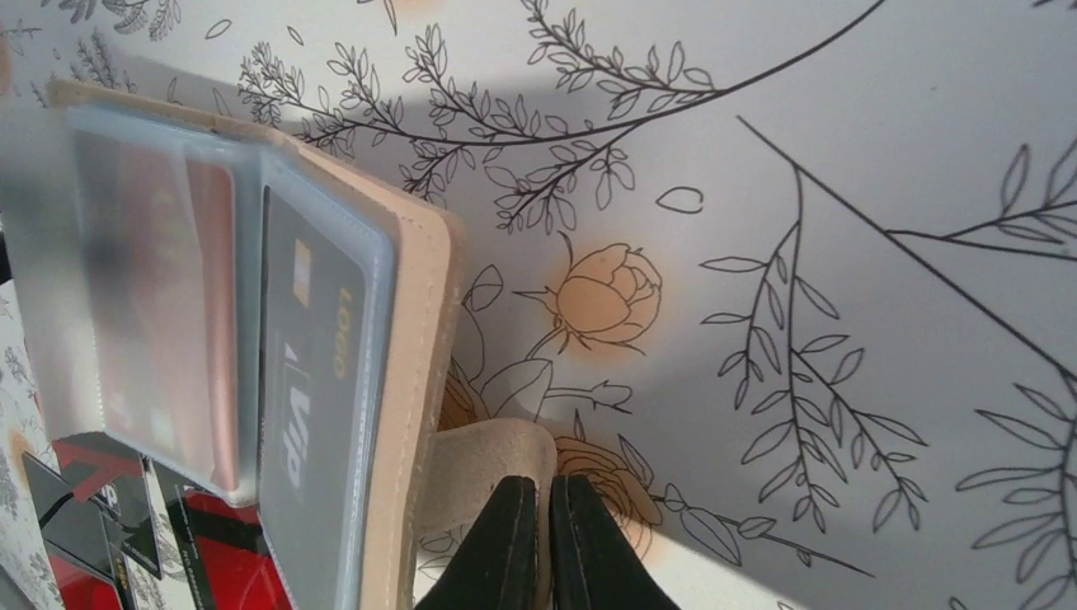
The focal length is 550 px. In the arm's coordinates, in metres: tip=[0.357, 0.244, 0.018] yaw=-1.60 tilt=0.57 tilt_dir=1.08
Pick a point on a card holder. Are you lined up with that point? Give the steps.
Card holder: at (419, 318)
Spot straight below the gripper: (573, 483)
Error right in the picture: about -0.007 m
Error up in the picture: about 0.037 m
Picture right, in the arm's axes = (cos(yaw), sin(yaw)) = (cos(-1.60), sin(-1.60)) = (-0.029, -1.000)
Picture up, in the arm's axes = (-sin(yaw), cos(yaw)) = (1.000, -0.029)
Move = error right * picture right + error up * picture up = -0.007 * (-0.029, -1.000) + 0.037 * (1.000, -0.029) = (0.037, 0.006) m
Goal = tip + move = (0.357, 0.244) + (0.037, 0.006) = (0.394, 0.250) m
Distance to move = sqrt(0.037^2 + 0.006^2) = 0.037 m
Lined up (within 0.02 m)? 0.037 >= 0.02, so no
